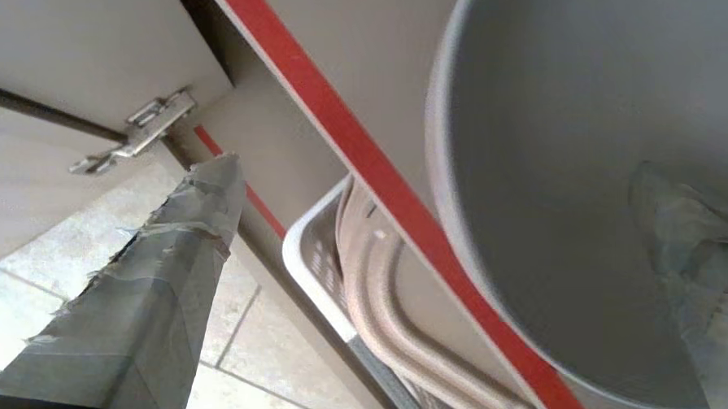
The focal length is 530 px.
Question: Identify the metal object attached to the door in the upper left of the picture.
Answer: It is a metal cabinet hinge.

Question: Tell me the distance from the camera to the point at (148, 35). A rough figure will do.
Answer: The depth is 33 centimeters.

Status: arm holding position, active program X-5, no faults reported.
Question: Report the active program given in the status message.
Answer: The active program is X-5.

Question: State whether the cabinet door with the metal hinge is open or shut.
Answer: The cabinet door is open.

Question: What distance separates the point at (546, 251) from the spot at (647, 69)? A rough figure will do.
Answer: About 5 centimeters apart.

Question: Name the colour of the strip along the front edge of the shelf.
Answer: Red

